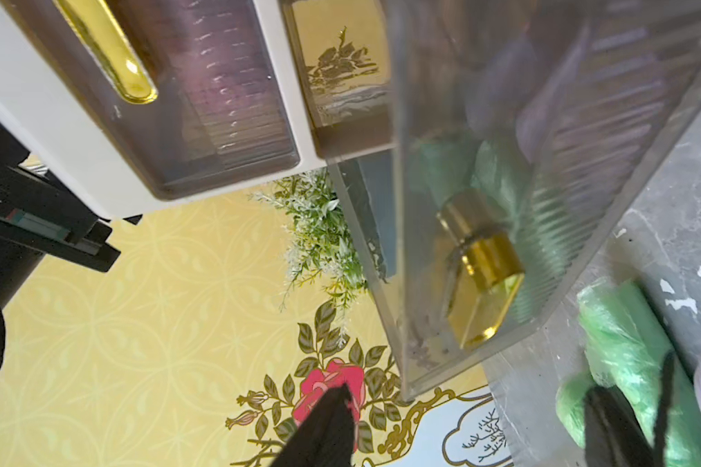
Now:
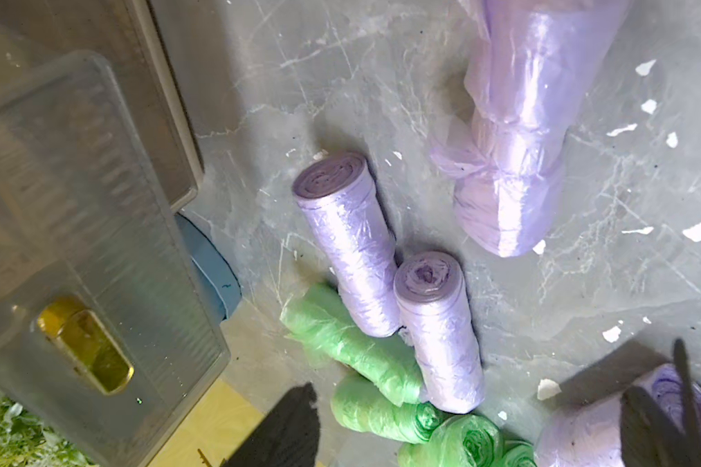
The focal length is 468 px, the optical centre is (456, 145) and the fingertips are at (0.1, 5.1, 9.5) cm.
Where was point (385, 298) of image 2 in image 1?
out of view
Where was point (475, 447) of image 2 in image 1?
out of view
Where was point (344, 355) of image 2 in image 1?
[635, 392]
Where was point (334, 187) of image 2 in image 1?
out of view
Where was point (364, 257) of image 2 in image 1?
out of view
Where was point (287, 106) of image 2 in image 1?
out of view
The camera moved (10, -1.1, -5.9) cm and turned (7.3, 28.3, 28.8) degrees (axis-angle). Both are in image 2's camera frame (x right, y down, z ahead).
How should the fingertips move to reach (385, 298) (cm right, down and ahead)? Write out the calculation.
Match in image 1: out of view, so can't triangulate
Depth by eye ≈ 25.7 cm
Right of the camera ≈ -3.9 cm
Down from the camera ≈ 7.8 cm
Offset = (right, down, depth) - fingertips = (-3.9, 7.8, 25.7) - (0.1, 5.1, 9.5) = (-4.0, 2.7, 16.2) cm
Between the fingers? no
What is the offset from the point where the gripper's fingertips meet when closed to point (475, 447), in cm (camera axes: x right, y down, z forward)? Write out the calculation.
Match in image 1: out of view, so can't triangulate
Depth by eye ≈ 32.1 cm
Right of the camera ≈ 1.3 cm
Down from the camera ≈ 19.3 cm
Offset = (right, down, depth) - fingertips = (1.3, 19.3, 32.1) - (0.1, 5.1, 9.5) = (1.2, 14.2, 22.6) cm
Between the fingers? no
